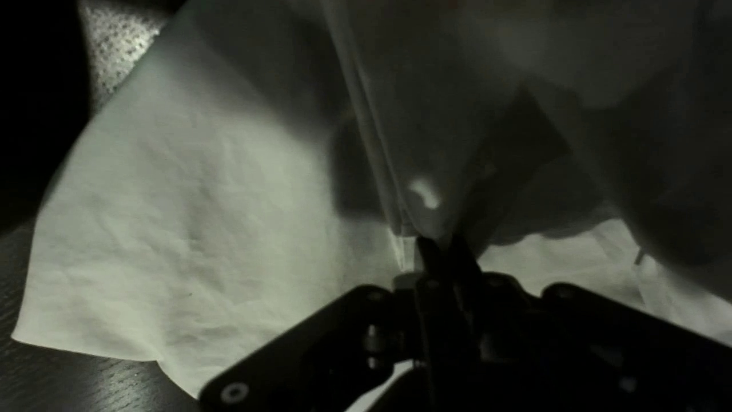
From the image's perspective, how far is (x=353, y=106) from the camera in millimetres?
130

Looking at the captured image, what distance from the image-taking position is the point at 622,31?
0.404 feet

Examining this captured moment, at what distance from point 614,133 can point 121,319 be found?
0.189 meters

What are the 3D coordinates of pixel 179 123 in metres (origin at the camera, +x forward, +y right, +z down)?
(0.125, -0.056, -0.025)

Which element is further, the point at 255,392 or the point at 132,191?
the point at 132,191

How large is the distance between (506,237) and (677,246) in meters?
0.066

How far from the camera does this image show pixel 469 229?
0.520 feet

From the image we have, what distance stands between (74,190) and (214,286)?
0.056m

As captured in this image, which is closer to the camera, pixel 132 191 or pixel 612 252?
pixel 132 191

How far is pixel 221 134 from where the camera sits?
129 mm

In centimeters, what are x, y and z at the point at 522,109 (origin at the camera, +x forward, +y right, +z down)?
(13.6, 5.0, -3.2)

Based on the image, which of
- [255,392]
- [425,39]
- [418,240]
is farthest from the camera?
[418,240]

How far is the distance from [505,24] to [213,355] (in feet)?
0.555

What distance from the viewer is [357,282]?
172 mm

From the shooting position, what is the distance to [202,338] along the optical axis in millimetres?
174

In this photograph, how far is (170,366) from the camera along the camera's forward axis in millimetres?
179

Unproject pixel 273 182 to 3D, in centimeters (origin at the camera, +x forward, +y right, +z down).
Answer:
(14.1, -3.1, -0.9)

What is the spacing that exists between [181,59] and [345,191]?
2.50 inches

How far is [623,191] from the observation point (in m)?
0.152

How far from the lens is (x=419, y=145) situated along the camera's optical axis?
0.138m

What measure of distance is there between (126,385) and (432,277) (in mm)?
173

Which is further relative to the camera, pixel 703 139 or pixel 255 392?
pixel 703 139

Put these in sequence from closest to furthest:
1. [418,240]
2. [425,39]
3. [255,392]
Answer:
[255,392], [425,39], [418,240]
